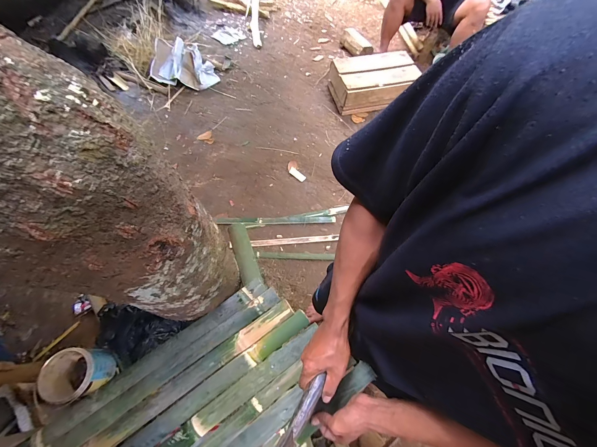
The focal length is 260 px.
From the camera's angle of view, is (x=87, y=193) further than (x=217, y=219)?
No

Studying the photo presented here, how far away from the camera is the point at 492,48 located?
0.502 feet

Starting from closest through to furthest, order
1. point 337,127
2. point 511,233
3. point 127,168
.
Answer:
point 511,233
point 127,168
point 337,127

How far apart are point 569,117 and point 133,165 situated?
33.1 cm

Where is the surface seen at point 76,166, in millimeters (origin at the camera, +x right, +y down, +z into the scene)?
(-186, -48, 219)

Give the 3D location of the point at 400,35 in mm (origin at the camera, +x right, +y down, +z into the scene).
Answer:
(825, -1521, 2100)

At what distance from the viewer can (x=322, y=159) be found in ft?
5.429

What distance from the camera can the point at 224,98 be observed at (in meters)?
1.899

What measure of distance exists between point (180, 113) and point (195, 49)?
1.737 feet

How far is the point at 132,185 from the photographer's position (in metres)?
0.265

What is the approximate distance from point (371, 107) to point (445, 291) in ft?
5.864

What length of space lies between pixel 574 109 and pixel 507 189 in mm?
49

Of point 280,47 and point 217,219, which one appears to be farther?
point 280,47

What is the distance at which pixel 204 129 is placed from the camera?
1806 millimetres

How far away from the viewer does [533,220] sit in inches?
6.21

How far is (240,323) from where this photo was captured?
59.7cm

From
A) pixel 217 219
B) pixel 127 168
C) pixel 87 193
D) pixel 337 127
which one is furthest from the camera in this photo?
pixel 337 127

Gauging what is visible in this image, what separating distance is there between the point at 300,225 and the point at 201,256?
3.514 ft

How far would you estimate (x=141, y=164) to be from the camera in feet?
0.890

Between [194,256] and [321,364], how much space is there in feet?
0.902

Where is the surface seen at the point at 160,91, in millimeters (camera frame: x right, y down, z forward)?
(-1025, -978, 1931)

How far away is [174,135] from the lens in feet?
5.793
